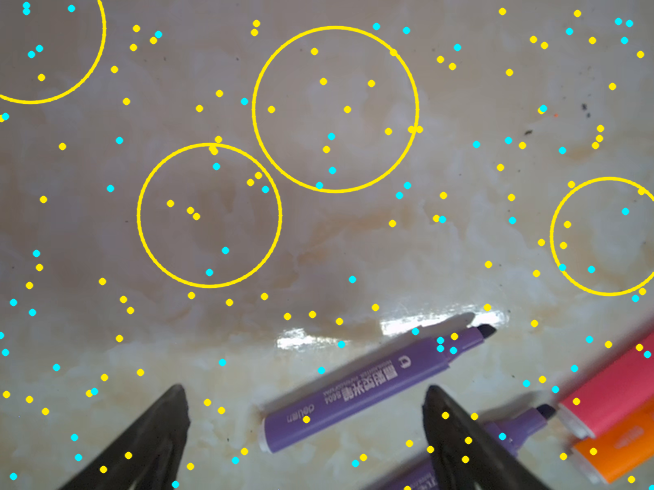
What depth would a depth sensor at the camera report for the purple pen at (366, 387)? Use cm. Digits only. 13.4
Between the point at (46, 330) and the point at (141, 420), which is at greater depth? point at (46, 330)
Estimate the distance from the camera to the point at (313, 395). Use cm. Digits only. 13.9
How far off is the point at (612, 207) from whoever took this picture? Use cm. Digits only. 13.8
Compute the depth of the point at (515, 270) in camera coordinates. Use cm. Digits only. 14.0
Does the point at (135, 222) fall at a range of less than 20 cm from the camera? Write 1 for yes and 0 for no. 1
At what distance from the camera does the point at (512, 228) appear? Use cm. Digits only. 13.7
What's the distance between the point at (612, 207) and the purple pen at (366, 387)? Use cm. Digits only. 13.7
